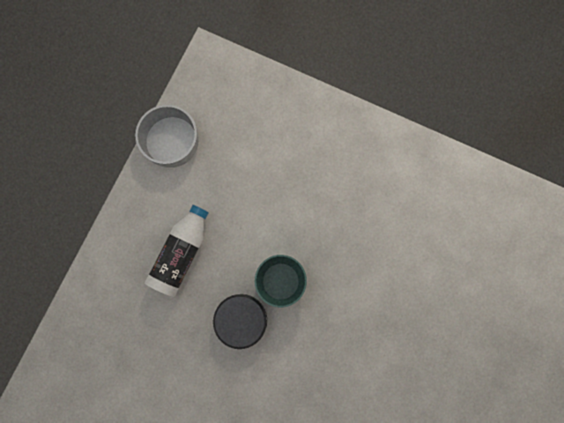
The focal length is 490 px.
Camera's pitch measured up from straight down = 9 degrees
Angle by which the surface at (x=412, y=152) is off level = 0 degrees
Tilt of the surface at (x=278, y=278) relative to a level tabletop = 0 degrees
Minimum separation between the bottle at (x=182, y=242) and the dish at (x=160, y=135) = 7 cm
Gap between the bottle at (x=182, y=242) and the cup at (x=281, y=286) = 10 cm
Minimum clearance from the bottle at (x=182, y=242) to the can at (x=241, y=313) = 7 cm
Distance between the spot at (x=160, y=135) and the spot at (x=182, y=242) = 20 cm
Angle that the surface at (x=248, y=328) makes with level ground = 0 degrees
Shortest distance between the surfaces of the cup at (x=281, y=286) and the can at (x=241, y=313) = 1 cm
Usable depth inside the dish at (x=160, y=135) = 4 cm
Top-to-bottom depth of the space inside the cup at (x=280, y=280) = 6 cm
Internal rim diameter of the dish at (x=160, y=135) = 9 cm
